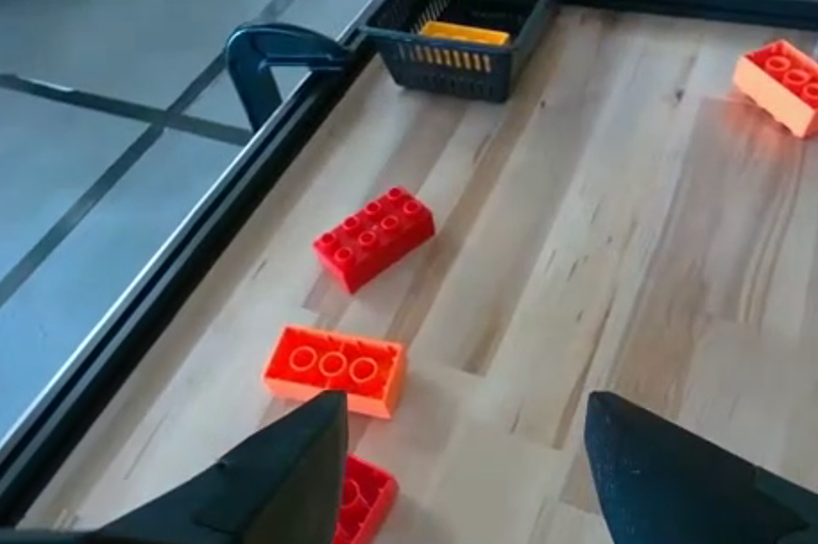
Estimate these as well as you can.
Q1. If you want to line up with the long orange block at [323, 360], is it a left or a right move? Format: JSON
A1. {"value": "left"}

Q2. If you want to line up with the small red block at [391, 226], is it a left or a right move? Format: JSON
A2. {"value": "left"}

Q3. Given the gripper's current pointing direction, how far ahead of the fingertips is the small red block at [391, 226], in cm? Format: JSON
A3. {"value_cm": 22.7}

